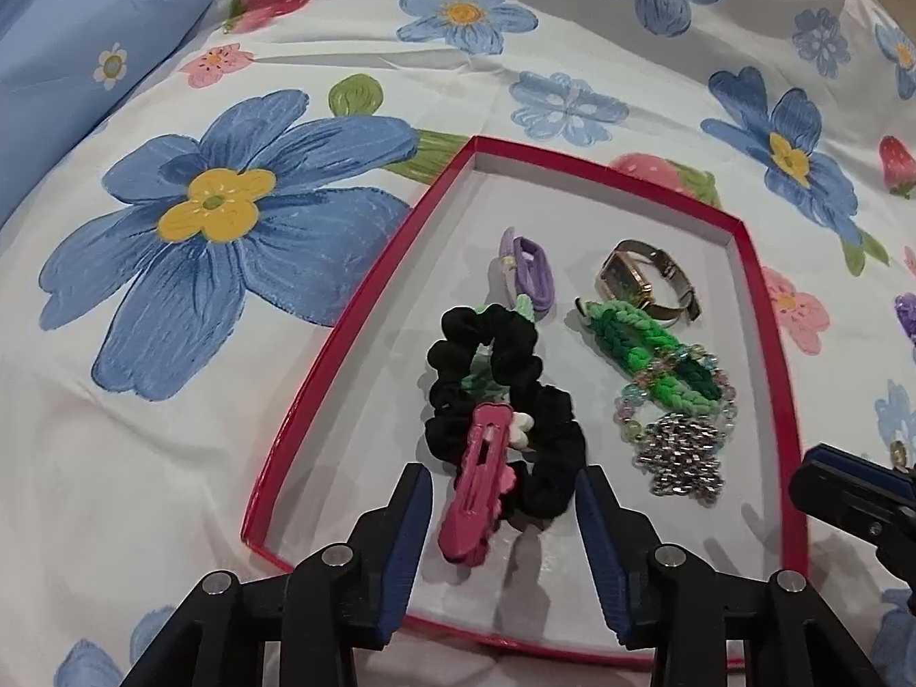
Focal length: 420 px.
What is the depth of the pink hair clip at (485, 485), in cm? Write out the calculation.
Real size ~ 1.8 cm
Edges: (458, 477), (509, 492)
Size in the image = sqrt((509 - 458)**2 + (492 - 477)**2) = 53 px
Depth = focal length * real size / size in the image = 420 * 1.8 / 53 = 14.3 cm
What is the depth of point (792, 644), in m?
0.05
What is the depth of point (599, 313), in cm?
20.4
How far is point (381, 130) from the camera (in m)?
0.27
